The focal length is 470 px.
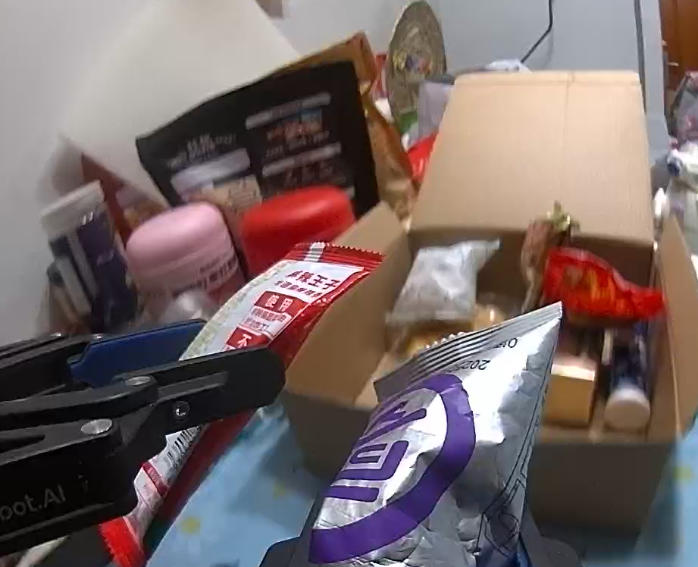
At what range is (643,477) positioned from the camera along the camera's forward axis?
0.180 meters

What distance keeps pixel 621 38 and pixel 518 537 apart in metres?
1.080

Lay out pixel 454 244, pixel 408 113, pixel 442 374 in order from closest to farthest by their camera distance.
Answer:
pixel 442 374 < pixel 454 244 < pixel 408 113

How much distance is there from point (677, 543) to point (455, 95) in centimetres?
51.2

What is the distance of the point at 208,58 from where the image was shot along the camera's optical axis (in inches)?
21.05

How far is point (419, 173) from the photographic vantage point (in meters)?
0.598

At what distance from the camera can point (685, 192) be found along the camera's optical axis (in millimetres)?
407

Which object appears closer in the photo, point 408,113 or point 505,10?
point 408,113

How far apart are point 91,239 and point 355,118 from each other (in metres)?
0.263

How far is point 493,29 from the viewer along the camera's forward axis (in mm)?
929

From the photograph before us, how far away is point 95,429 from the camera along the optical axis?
7.7 cm

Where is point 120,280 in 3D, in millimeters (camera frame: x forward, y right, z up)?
(349, -187, 10)

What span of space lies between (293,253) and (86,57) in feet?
1.436

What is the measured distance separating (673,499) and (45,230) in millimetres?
486

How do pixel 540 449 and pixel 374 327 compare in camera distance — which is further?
pixel 374 327

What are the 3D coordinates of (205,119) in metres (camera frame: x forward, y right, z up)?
(0.436, -0.147, 0.169)

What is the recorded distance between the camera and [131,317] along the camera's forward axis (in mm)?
361

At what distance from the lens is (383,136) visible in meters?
0.489

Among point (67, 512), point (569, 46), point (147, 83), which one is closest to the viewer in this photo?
point (67, 512)

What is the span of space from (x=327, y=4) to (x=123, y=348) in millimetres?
824

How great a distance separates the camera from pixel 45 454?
66 mm

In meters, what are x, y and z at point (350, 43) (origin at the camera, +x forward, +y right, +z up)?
(0.430, -0.007, 0.245)

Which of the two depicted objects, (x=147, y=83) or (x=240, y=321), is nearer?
(x=240, y=321)
